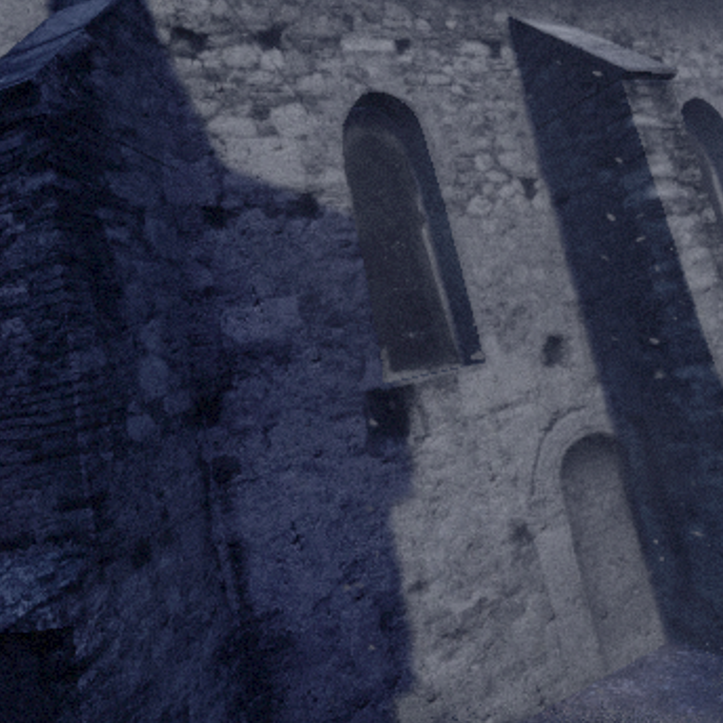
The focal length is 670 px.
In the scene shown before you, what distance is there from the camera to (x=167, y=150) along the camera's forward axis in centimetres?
499

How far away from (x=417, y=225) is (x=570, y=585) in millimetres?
3457

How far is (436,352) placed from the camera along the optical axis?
247 inches

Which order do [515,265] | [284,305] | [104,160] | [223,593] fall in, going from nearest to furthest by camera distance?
[104,160], [223,593], [284,305], [515,265]

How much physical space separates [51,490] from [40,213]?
151 centimetres

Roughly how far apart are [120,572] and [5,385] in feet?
3.94

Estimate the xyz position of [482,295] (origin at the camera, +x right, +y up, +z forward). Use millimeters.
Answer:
(1115, 635, 6126)

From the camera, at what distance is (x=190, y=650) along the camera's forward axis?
4482mm

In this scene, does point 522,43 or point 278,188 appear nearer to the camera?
point 278,188

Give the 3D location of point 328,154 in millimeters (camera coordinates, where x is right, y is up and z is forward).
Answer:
(-281, 1808, 5624)

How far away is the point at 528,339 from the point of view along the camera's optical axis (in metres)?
6.29

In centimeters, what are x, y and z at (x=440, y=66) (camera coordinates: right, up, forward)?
(77, 290, 618)

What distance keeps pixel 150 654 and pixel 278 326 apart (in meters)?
2.31

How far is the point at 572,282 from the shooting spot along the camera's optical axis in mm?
6567

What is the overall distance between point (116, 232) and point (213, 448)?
1713 millimetres

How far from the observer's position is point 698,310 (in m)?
5.48

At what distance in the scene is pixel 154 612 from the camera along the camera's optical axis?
418cm

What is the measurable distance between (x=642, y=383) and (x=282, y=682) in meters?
3.85

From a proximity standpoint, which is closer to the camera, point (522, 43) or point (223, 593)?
point (223, 593)

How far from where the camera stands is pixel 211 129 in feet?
17.2

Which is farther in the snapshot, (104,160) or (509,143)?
(509,143)

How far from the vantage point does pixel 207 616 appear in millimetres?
4728

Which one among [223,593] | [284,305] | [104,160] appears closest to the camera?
[104,160]
